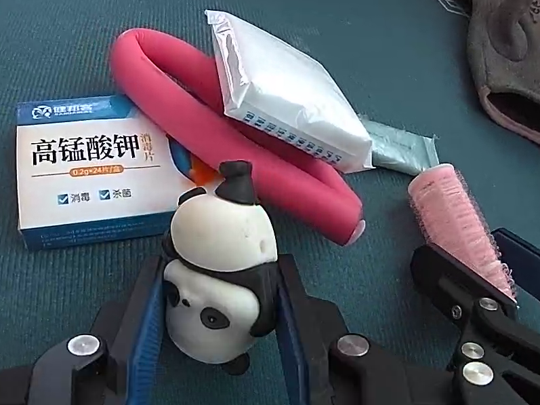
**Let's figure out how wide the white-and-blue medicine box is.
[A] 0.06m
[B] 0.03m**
A

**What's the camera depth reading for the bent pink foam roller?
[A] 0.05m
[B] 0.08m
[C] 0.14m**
C

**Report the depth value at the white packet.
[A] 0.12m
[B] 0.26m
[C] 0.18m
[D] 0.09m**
A

